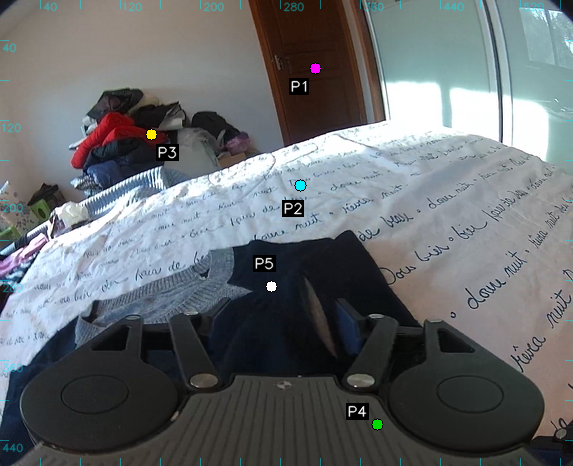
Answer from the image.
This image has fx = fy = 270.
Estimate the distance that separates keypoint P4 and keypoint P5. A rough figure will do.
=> 0.17 m
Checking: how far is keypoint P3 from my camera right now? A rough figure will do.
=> 1.59 m
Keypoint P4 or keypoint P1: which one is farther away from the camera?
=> keypoint P1
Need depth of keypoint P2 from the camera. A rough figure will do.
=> 0.38 m
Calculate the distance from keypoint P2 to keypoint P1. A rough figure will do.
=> 2.30 m
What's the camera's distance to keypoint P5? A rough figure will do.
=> 0.21 m
